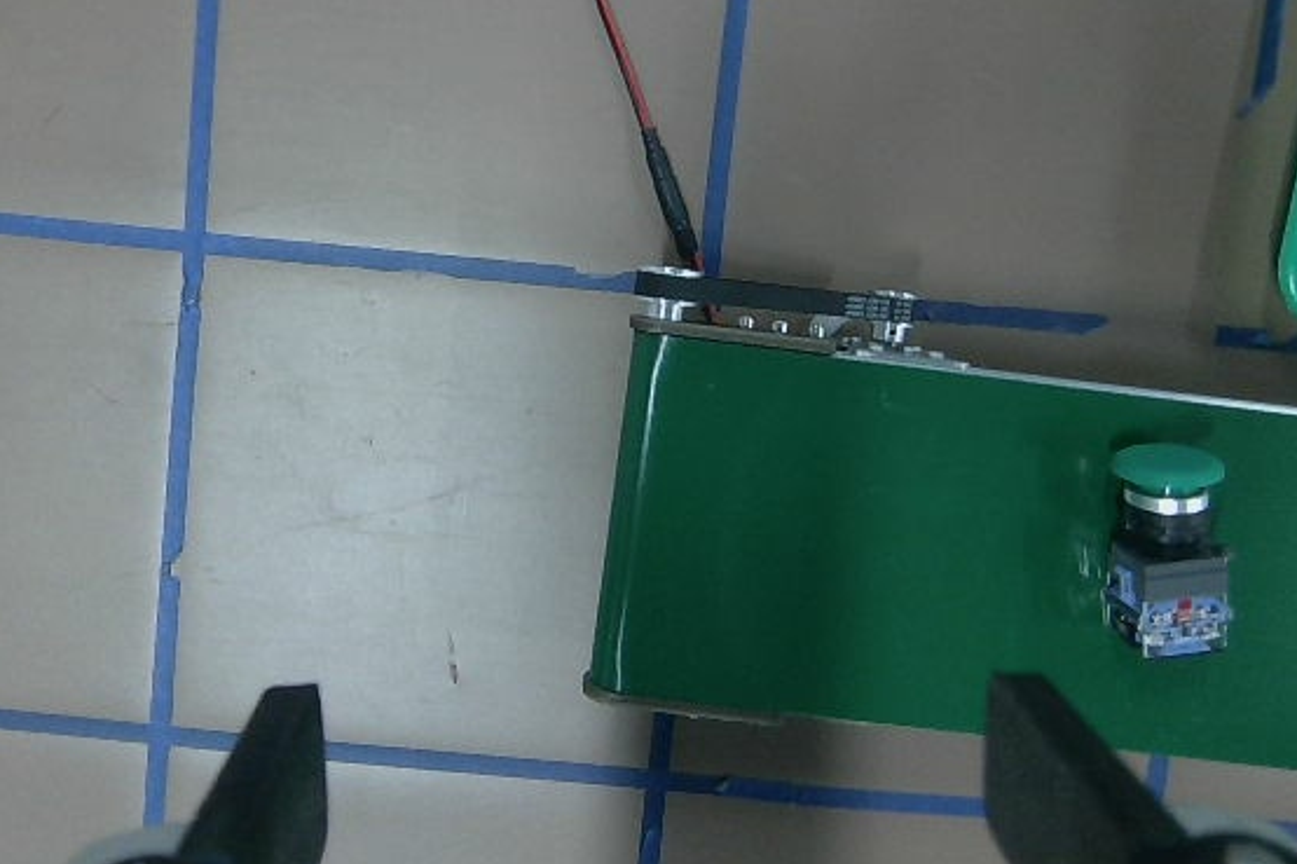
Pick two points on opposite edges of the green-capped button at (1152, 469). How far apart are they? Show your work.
Physical size ≈ 4.3 cm
Opposite edges: (1113, 469), (1223, 469)
Apparent size = 1223 - 1113 = 110 px
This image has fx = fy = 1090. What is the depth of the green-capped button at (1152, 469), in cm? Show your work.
Depth = focal length * physical size / apparent size = 1090 * 4.3 / 110 = 42.6 cm
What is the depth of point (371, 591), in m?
0.516
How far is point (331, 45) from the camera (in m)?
0.494
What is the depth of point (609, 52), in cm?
49.4
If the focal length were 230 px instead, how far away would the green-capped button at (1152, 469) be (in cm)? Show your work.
Depth = focal length * physical size / apparent size = 230 * 4.3 / 110 = 9.0 cm
